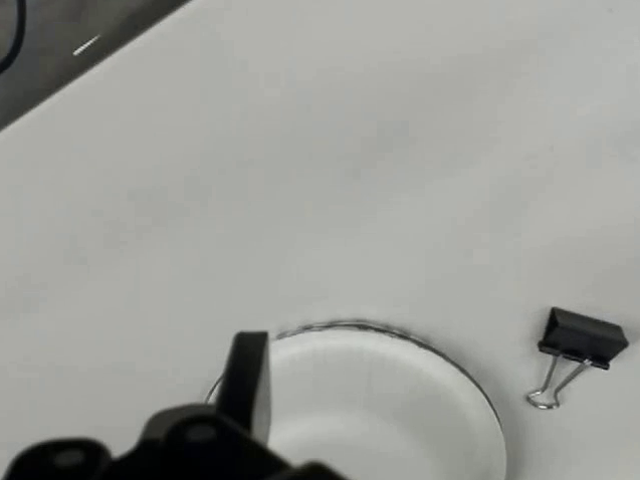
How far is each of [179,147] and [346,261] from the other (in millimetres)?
86

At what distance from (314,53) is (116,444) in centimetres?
23.6

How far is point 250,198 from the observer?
31.5 centimetres

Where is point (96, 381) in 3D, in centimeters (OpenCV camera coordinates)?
(-11.3, 7.2, 37.3)

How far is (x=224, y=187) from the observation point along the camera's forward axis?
313 mm

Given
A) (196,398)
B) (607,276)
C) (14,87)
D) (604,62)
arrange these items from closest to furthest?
(604,62) → (607,276) → (196,398) → (14,87)

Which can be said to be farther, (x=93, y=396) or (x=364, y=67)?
(x=93, y=396)

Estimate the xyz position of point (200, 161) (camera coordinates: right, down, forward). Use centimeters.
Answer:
(-5.0, -3.3, 30.9)

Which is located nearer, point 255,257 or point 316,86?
point 316,86

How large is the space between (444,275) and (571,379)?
0.263 feet

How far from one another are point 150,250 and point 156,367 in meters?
0.066

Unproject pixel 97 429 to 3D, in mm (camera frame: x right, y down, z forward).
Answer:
(-117, 100, 389)

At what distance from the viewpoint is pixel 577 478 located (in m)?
0.370

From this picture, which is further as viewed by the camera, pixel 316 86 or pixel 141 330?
pixel 141 330

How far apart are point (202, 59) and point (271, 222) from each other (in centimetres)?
7.4

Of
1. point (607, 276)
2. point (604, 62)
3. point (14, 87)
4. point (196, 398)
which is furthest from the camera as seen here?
point (14, 87)

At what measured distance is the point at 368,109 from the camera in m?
0.291

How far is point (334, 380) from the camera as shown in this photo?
33.7 centimetres

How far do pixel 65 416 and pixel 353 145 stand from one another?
21.5 centimetres

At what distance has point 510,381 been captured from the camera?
1.134ft

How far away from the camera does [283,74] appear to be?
0.289 m

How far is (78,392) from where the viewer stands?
377mm

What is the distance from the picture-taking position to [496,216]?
306 millimetres
